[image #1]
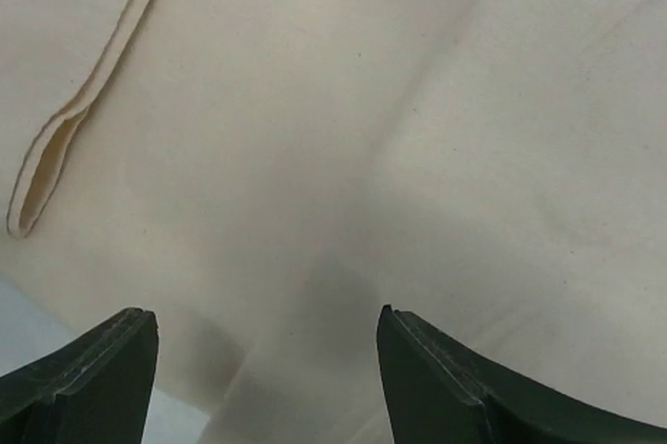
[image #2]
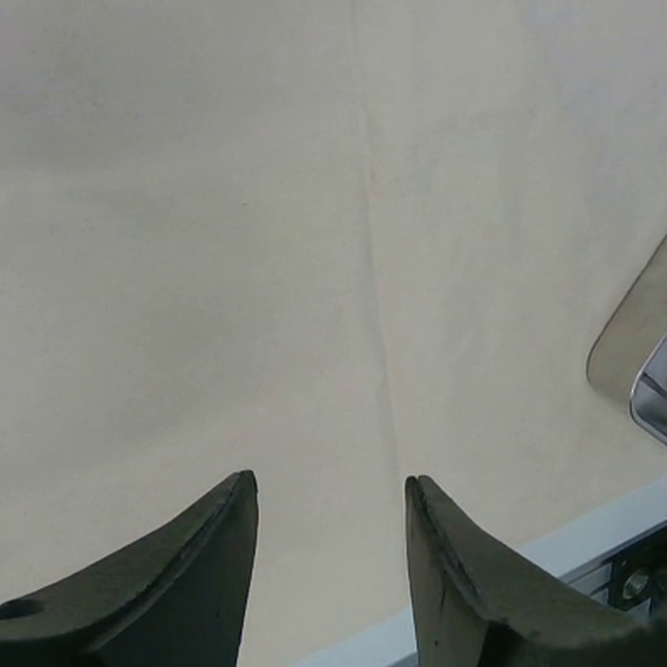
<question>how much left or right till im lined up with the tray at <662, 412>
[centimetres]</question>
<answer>22.9 cm to the right</answer>
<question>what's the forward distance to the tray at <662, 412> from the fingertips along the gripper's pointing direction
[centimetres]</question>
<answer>22.9 cm</answer>
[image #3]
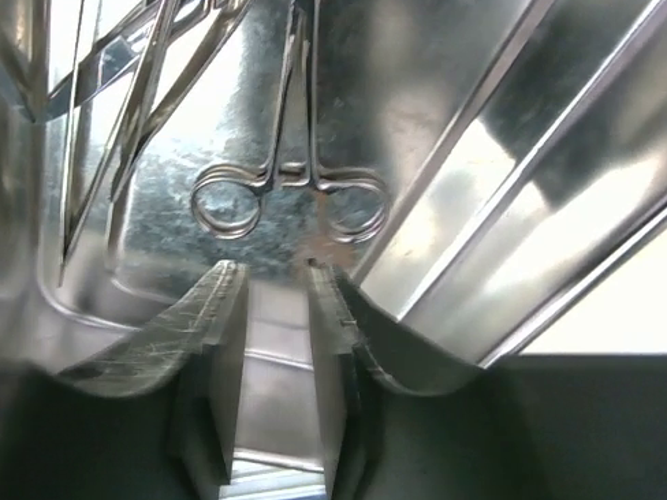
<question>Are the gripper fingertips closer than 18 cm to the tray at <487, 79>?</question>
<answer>yes</answer>
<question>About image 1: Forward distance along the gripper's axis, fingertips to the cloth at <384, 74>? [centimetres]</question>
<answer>10.1 cm</answer>
